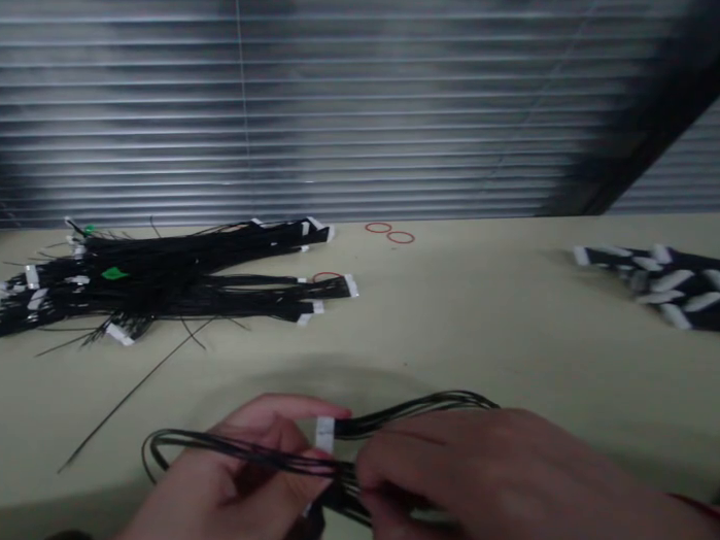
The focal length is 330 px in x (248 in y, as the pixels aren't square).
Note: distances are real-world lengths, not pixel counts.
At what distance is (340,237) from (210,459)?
0.371 metres

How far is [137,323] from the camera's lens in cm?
24.9

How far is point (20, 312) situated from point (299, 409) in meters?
0.283

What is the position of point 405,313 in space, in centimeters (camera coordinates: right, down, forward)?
(4.0, 5.5, 34.1)

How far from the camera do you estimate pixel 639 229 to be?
0.606 metres

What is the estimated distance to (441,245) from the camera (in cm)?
48.5

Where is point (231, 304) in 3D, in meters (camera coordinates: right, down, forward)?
(-0.123, 0.045, 0.298)

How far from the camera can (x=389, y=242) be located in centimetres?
47.3

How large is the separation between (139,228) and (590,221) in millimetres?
690

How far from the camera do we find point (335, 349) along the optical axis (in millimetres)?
283

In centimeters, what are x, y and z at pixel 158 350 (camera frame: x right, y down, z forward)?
(-16.4, 9.0, 23.9)

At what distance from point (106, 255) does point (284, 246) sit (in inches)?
8.38

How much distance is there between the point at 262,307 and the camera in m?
0.303

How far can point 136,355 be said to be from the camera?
9.07 inches

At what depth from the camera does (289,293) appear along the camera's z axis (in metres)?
0.320

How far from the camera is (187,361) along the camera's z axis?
0.239 metres
